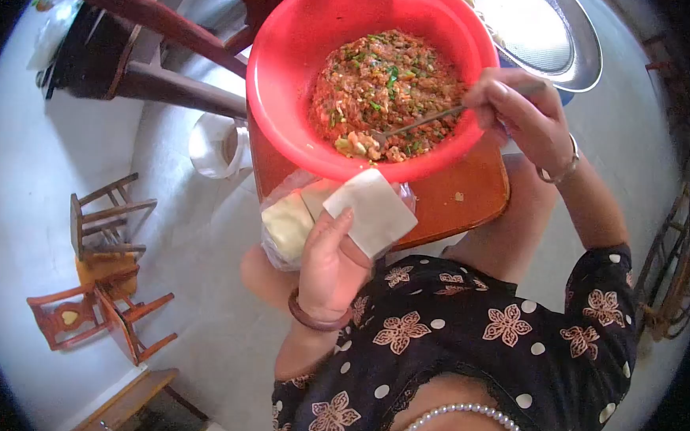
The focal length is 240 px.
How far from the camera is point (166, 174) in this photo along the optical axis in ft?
3.38

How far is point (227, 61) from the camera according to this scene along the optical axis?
0.34 meters

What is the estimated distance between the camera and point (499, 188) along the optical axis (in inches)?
13.26

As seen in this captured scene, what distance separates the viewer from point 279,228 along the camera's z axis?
0.32 metres

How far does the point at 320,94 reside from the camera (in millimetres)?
320

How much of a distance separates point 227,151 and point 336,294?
855 millimetres

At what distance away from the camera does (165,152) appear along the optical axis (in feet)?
3.32

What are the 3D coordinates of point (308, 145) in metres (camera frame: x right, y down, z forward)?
(-0.048, -0.091, 0.306)

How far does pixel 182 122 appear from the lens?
37.49 inches

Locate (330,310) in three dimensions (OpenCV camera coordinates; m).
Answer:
(-0.015, 0.102, 0.245)

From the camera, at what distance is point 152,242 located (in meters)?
1.18

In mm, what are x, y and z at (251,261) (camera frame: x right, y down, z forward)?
(-177, 88, 433)

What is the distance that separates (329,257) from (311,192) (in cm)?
10.8

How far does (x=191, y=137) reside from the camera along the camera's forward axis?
70.2cm
